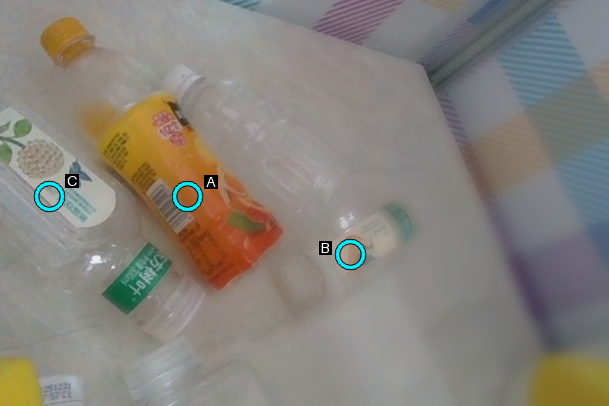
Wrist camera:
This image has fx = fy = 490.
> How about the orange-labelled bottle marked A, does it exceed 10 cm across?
no
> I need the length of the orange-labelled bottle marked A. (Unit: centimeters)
~20.2 cm
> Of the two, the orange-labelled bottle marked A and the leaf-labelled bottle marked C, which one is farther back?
the orange-labelled bottle
